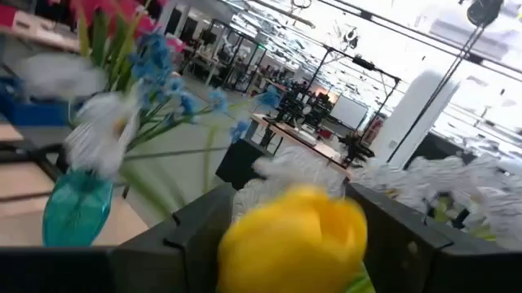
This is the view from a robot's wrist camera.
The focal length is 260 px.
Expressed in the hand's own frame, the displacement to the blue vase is 24.2 cm to the left, 13.2 cm down and 18.2 cm forward.
